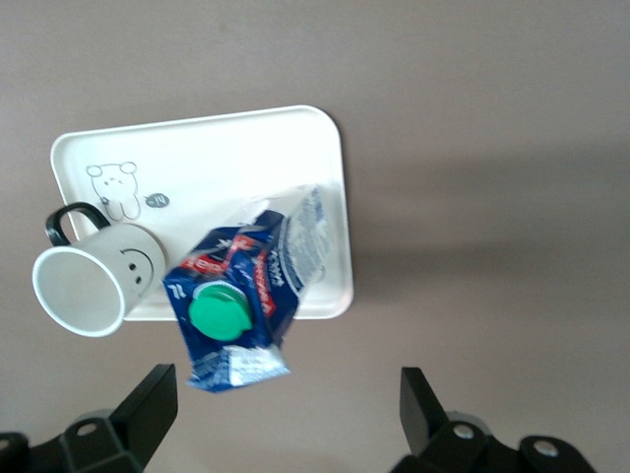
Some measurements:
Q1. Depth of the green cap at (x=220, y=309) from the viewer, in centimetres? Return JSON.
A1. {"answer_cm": 20.0}

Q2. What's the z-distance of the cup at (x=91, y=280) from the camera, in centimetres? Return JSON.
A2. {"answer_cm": 39.6}

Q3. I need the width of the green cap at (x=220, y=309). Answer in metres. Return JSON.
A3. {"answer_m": 0.033}

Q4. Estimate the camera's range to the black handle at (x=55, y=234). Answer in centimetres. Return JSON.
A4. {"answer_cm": 34.8}

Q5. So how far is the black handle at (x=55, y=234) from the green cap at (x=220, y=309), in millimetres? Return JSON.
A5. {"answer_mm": 245}

